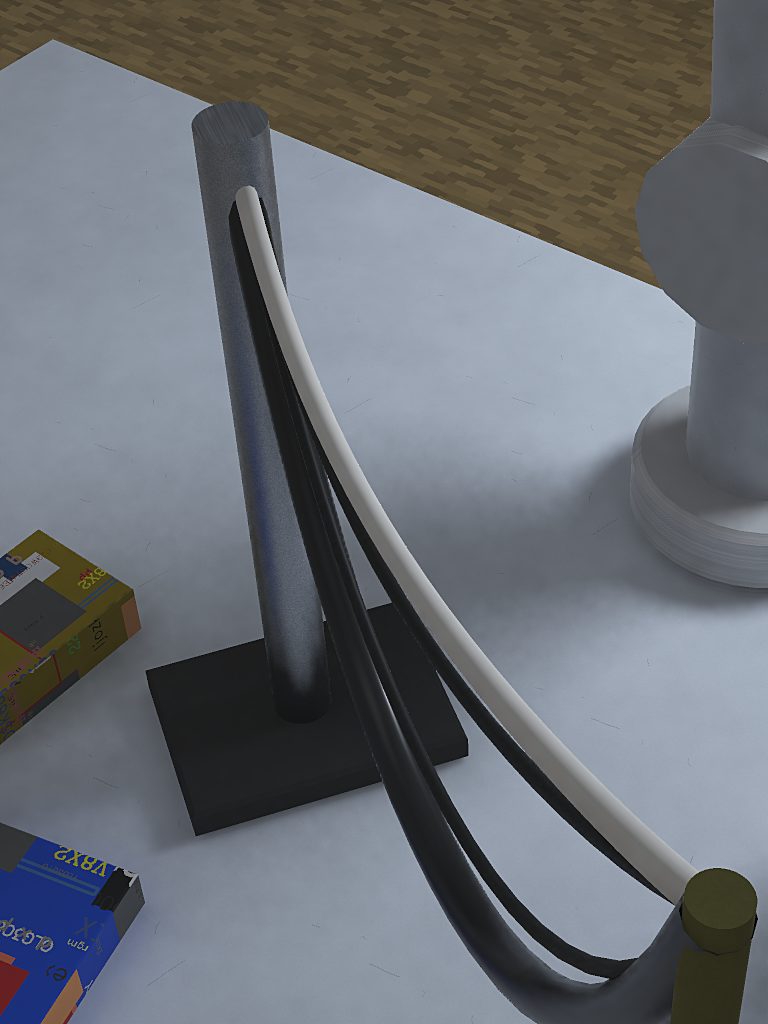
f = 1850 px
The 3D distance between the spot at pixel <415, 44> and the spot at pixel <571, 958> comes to 263 centimeters.
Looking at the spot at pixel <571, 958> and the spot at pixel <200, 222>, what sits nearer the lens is the spot at pixel <571, 958>.
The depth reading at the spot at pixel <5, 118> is 117 centimeters.
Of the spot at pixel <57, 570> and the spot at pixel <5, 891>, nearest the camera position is the spot at pixel <5, 891>.
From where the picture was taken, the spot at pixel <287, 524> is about 70 centimeters away.
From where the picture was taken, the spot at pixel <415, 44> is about 292 centimeters away.
